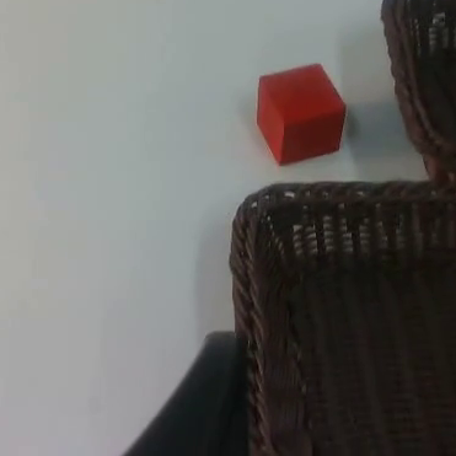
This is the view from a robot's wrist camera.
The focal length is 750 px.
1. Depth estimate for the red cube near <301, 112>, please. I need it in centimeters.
~53 cm.
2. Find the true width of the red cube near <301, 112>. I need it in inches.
~3 in.
